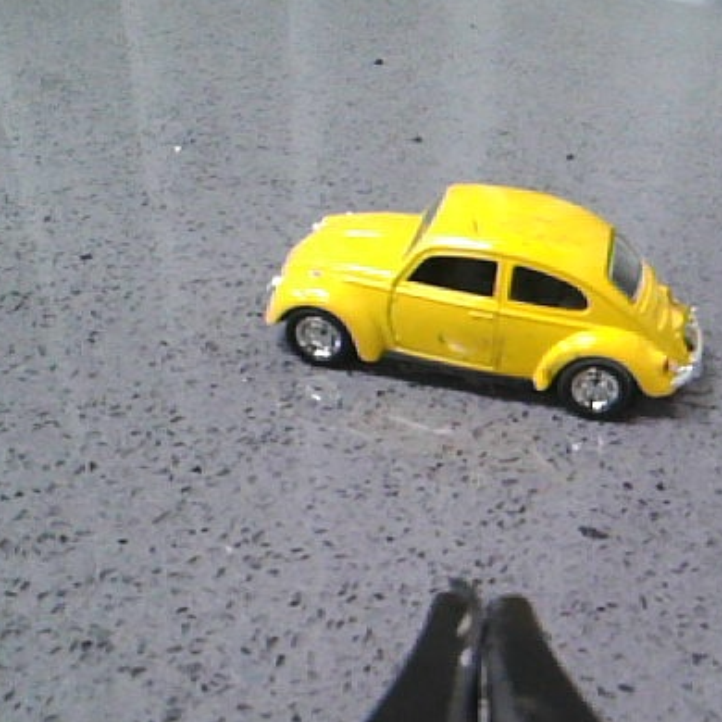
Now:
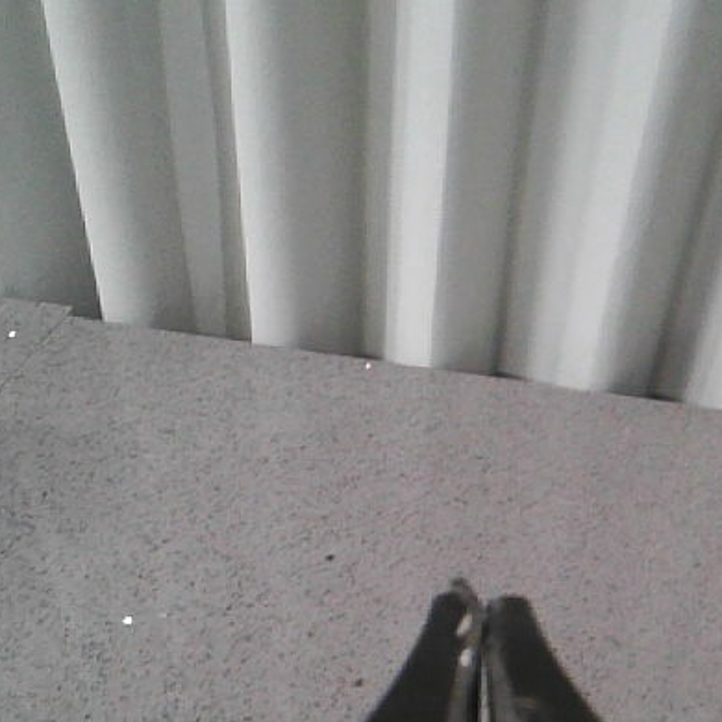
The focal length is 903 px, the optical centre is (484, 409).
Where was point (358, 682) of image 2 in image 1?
[411, 141]
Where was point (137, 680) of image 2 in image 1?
[110, 107]
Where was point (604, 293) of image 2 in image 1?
out of view
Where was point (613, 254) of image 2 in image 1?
out of view
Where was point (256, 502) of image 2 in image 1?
[284, 22]
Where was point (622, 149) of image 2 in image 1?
out of view
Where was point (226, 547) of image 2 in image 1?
[242, 42]
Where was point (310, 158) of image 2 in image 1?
out of view
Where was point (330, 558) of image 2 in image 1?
[377, 64]
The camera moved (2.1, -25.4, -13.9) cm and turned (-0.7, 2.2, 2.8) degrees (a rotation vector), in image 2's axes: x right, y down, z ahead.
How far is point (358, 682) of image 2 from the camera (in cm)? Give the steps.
Match in image 1: (411, 141)
Lens distortion: small
Corrected for the turn = (411, 141) rotated by (0.7, -2.2, -2.8) degrees = (362, 133)
Disparity in y = 133 - 682 = -549 px
Pixels from centre = 133 - 409 = -276 px
Depth = (focal length × move down - pixels from centre × move ahead) / disparity = (903 × (-25.4) - (-276) × (-13.9)) / (-549) = (-22936.2 - 3836.4) / (-549) = -26772.6 / (-549) = 48.8 cm
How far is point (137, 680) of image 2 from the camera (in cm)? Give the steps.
Match in image 1: (110, 107)
Lens distortion: small
Corrected for the turn = (110, 107) rotated by (0.7, -2.2, -2.8) degrees = (52, 109)
Disparity in y = 109 - 680 = -571 px
Pixels from centre = 109 - 409 = -300 px
Depth = (focal length × move down - pixels from centre × move ahead) / disparity = (903 × (-25.4) - (-300) × (-13.9)) / (-571) = (-22936.2 - 4170) / (-571) = -27106.2 / (-571) = 47.5 cm
